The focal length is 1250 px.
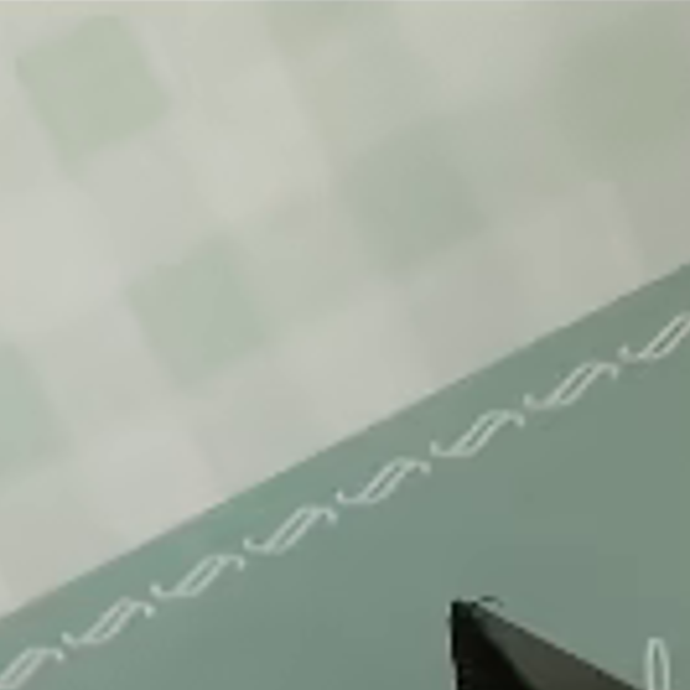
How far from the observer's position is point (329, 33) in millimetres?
412

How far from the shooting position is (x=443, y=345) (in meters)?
0.420

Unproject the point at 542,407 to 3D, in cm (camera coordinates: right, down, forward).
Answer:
(6.5, 2.1, 42.4)

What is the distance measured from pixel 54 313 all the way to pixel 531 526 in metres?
0.175

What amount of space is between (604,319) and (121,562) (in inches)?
7.10

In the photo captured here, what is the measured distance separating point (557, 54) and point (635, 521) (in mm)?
156

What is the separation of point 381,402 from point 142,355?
81 mm

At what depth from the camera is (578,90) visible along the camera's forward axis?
1.382ft

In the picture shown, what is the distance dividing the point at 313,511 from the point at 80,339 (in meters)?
0.097

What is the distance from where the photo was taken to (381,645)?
420mm

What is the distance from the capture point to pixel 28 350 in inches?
16.05

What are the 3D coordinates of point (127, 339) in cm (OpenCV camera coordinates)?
(-7.2, -0.2, 41.1)

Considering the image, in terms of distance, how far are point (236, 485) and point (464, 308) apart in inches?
3.77

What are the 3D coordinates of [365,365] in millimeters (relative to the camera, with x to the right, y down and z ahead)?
(7, 7, 418)

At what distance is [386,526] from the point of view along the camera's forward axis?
1.377ft

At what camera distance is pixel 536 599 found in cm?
42.4

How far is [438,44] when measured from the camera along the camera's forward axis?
0.416m

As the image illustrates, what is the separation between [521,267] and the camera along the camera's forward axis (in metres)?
0.422
